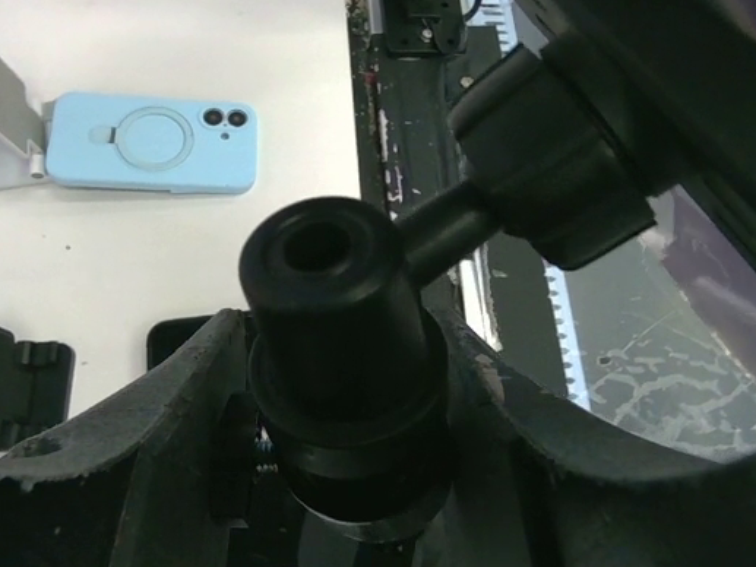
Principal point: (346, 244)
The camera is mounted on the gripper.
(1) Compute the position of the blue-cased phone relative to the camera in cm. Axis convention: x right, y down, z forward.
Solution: [-15.2, -7.5, 46.9]
